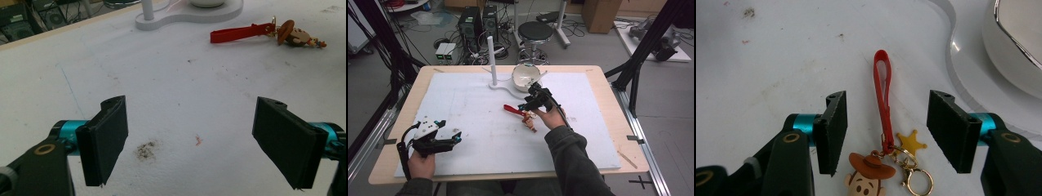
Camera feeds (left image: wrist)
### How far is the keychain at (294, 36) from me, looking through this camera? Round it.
28 centimeters

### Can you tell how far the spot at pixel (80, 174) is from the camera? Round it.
17 centimeters

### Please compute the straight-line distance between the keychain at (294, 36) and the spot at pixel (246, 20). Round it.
13 centimeters

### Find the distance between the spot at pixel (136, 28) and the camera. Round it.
38 centimeters

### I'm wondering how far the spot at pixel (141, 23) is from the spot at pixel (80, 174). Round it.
30 centimeters

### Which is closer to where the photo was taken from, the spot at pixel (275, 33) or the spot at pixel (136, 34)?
the spot at pixel (275, 33)

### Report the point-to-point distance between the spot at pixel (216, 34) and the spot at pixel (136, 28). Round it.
17 centimeters

